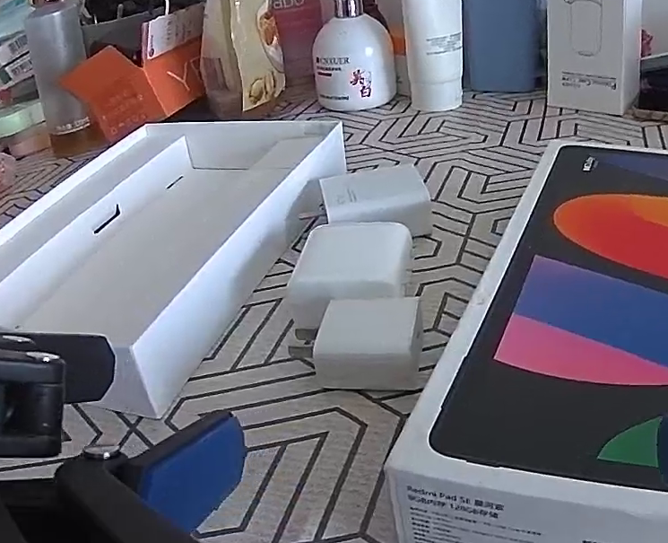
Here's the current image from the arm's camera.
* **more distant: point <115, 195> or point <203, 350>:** point <115, 195>
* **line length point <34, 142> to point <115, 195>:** 29.2 cm
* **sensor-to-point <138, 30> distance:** 57.8 cm
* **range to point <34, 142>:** 65.8 cm
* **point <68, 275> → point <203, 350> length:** 13.9 cm
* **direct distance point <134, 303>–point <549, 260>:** 22.0 cm
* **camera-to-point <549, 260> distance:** 26.9 cm
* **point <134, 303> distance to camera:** 35.8 cm
